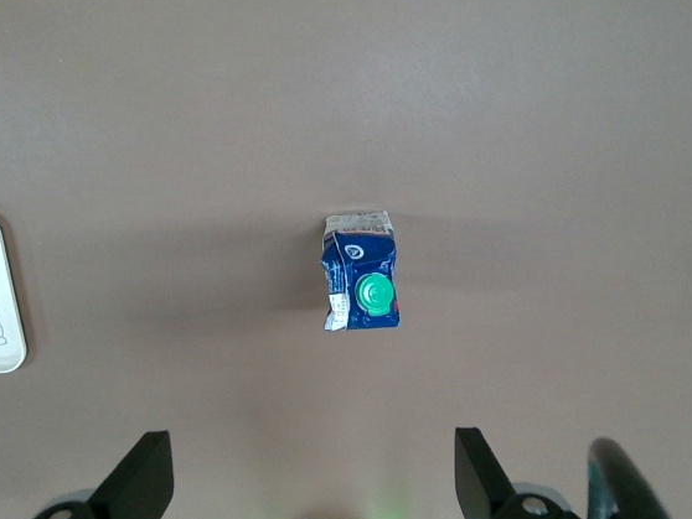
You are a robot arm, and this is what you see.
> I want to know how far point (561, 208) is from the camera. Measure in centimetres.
Approx. 58.6 centimetres.
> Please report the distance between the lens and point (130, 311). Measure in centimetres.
Approx. 62.7 centimetres.
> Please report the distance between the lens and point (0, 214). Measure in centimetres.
Approx. 59.8 centimetres.
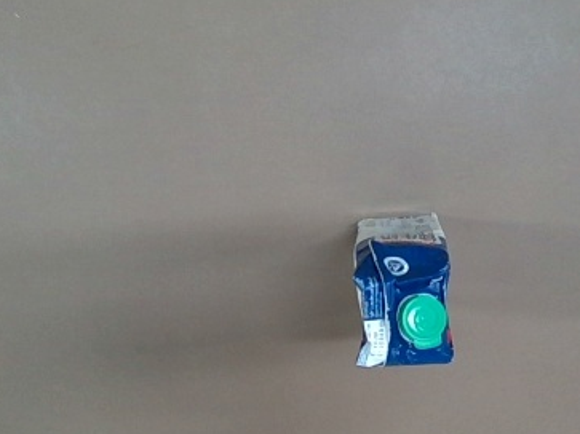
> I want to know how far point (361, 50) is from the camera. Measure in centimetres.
Approx. 56.9 centimetres.
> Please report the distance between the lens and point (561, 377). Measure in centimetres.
Approx. 58.2 centimetres.
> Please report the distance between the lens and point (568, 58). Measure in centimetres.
Approx. 54.0 centimetres.
